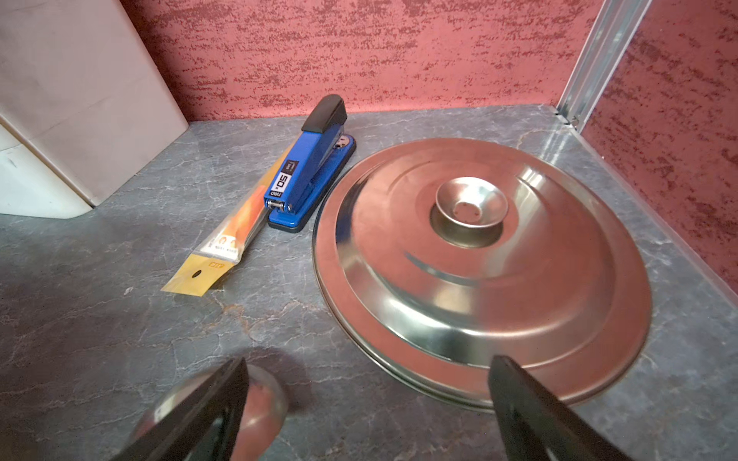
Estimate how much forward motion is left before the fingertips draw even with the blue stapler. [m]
0.204 m
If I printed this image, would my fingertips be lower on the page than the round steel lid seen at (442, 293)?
yes
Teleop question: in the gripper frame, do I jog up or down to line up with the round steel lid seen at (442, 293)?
down
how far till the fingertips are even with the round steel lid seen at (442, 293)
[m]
0.079 m
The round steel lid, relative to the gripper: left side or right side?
right
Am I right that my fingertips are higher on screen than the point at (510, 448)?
yes
